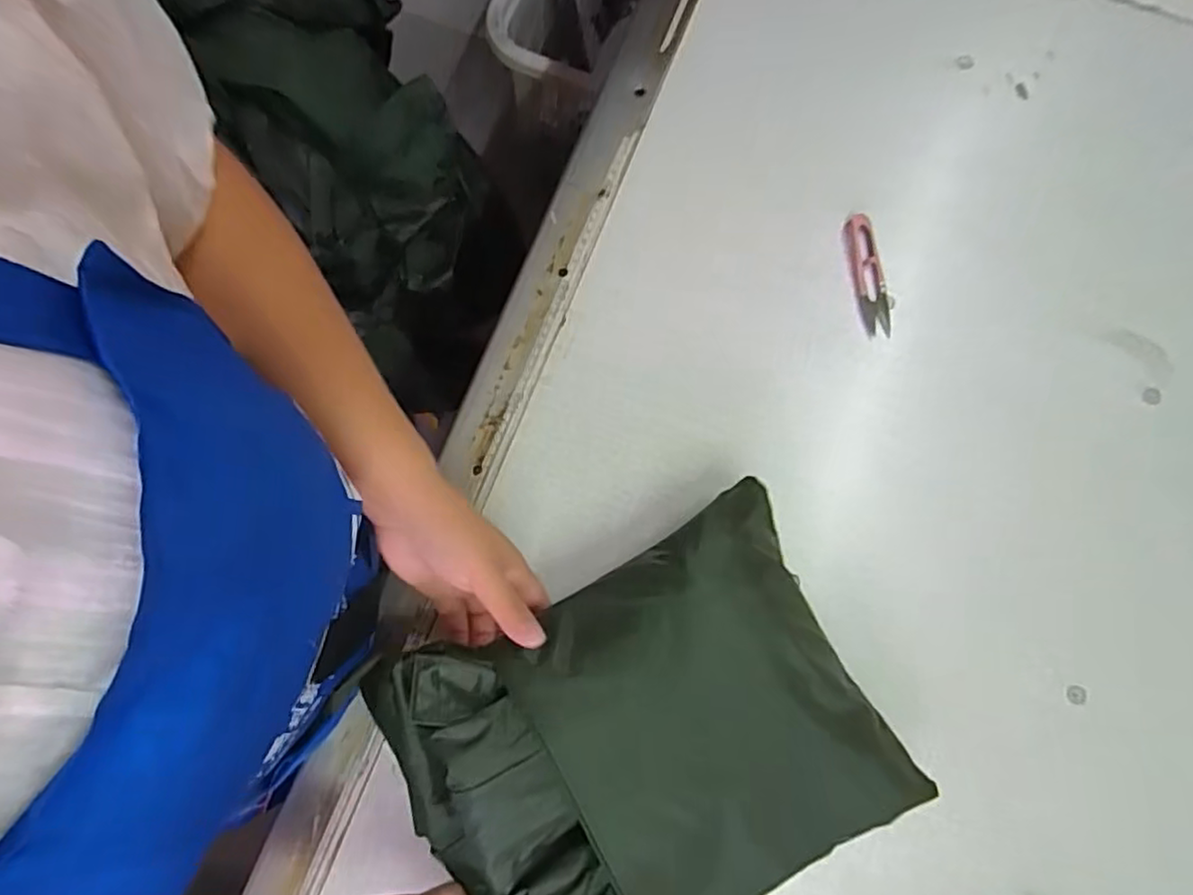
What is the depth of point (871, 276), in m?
0.53
